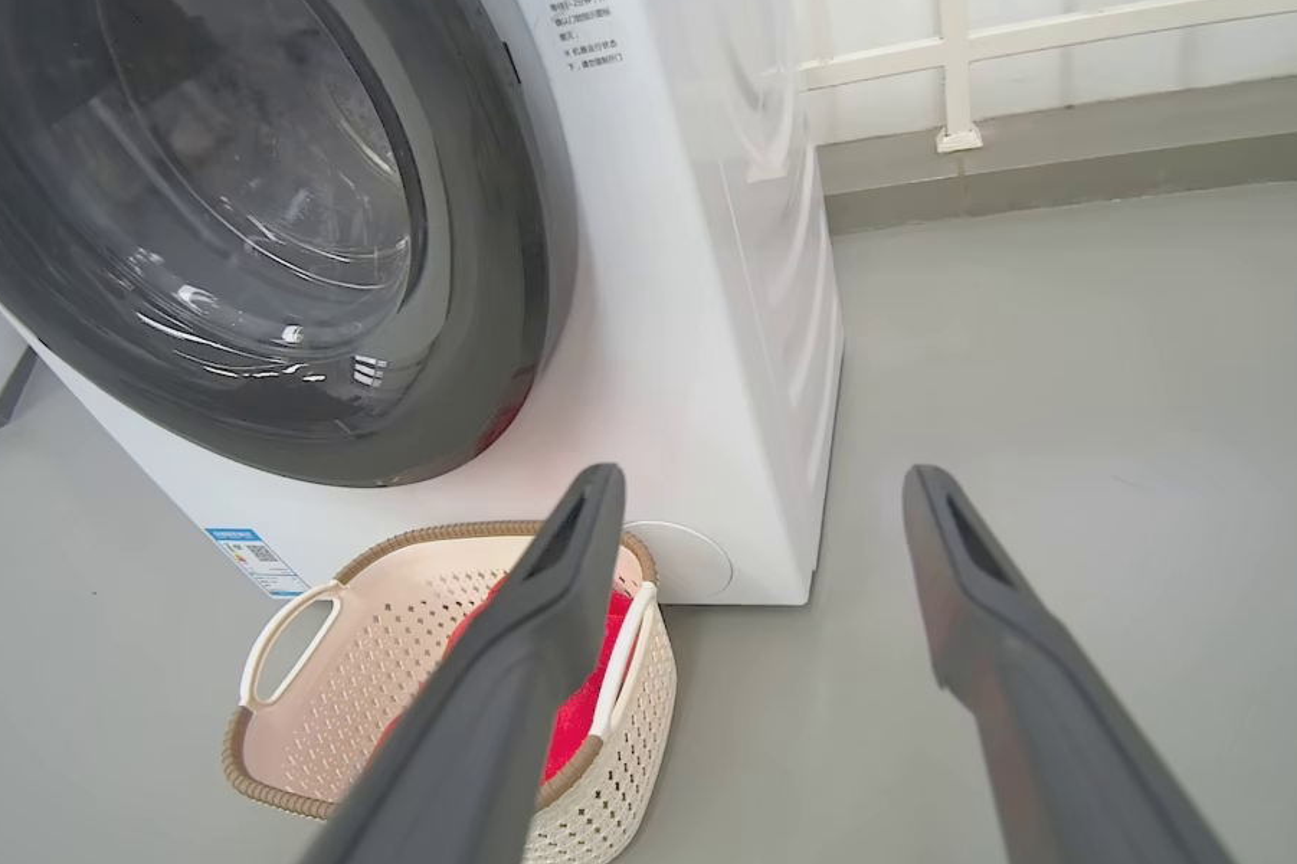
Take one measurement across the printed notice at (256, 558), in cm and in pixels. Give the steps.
Actual size: about 10.0 cm
Edges: (225, 529), (294, 595)
Apparent size = sqrt((294 - 225)^2 + (595 - 529)^2) = 95 px
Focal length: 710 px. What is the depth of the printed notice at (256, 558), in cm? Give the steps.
Distance from the camera = focal length * actual size / apparent size = 710 * 10.0 / 95 = 74.7 cm
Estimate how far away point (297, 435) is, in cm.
52.3
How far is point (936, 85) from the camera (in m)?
1.211
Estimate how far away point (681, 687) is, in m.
0.601
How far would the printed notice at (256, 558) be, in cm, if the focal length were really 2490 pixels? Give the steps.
Distance from the camera = focal length * actual size / apparent size = 2490 * 10.0 / 95 = 262.1 cm
